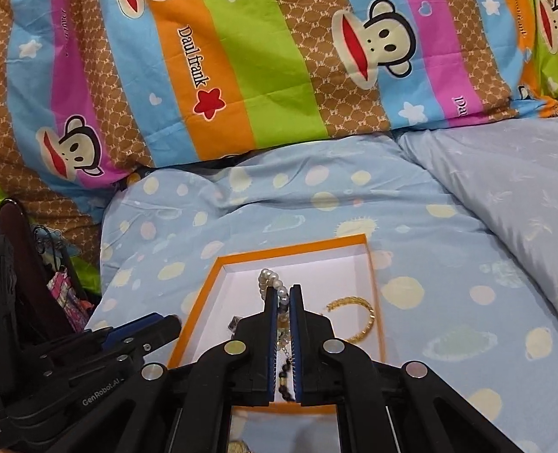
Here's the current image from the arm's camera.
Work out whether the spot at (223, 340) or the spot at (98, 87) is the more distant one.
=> spot at (98, 87)
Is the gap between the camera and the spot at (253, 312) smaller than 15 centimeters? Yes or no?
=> No.
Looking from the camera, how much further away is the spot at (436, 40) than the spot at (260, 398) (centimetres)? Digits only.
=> 35.7
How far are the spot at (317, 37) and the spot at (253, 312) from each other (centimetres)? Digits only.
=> 52.1
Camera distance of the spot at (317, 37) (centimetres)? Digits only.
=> 44.4
